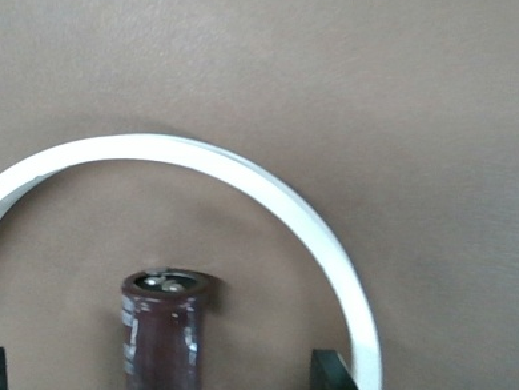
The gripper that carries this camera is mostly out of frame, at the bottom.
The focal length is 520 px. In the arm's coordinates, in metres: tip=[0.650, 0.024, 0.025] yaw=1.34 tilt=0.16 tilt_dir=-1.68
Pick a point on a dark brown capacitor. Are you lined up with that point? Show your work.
Dark brown capacitor: at (164, 370)
Going straight down, the gripper lands at: (160, 373)
Offset right in the picture ≈ 0.001 m
Offset up in the picture ≈ 0.000 m
Picture right, in the arm's axes = (cos(yaw), sin(yaw)) = (cos(1.34), sin(1.34)) = (0.229, 0.973)
Picture up, in the arm's axes = (-sin(yaw), cos(yaw)) = (-0.973, 0.229)
Move = offset right × picture right + offset up × picture up = 0.001 × (0.229, 0.973) + 0.000 × (-0.973, 0.229) = (0.000, 0.001) m
Goal = tip + move = (0.650, 0.024) + (0.000, 0.001) = (0.650, 0.025) m
Distance to move = √(0.000² + 0.001²) = 0.001 m
Lined up (within 0.02 m)? 0.001 < 0.02, so yes
